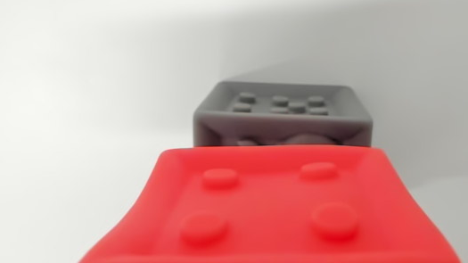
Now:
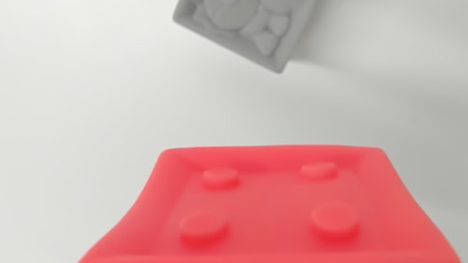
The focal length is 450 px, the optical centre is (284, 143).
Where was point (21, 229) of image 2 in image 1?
out of view
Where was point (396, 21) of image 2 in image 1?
[461, 106]
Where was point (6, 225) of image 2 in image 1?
out of view
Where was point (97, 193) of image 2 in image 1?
out of view
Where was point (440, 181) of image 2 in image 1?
out of view
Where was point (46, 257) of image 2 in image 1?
out of view
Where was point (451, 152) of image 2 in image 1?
out of view
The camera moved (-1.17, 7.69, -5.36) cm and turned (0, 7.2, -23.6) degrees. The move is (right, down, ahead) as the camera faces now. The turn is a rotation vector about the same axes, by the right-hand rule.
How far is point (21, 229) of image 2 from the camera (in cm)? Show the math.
Same point in image 1: out of view, so can't triangulate
Depth ≈ 28.6 cm
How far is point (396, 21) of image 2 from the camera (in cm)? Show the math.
Same point in image 1: (461, 106)
Lens distortion: small
Corrected for the turn = (461, 106) rotated by (0, -7.2, 23.6) degrees = (400, 167)
Parallax in y = 167 − 21 = 146 px
Pixels from centre = 167 − 143 = 24 px
Depth = (focal length × move down − pixels from centre × move ahead) / parallax = (450 × 7.69 − 24 × (-5.36)) / 146 = (3460.5 − (-128.64)) / 146 = 3589.14 / 146 = 24.6 cm
